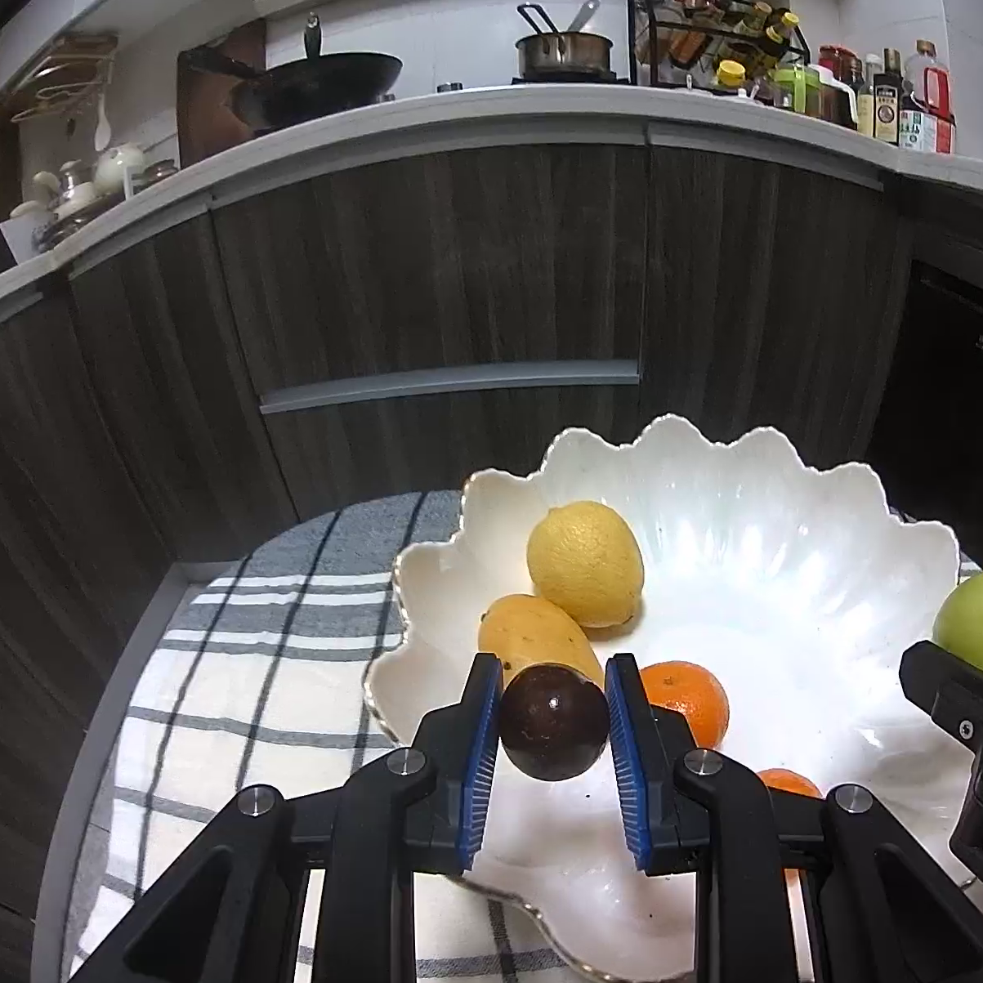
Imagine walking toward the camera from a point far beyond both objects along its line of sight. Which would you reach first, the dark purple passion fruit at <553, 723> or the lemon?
the lemon
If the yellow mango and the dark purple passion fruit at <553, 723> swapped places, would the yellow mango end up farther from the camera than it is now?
no
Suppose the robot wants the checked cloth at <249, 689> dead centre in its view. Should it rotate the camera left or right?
left
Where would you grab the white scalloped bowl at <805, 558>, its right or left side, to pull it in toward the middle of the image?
left
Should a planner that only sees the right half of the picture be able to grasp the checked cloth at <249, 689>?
no
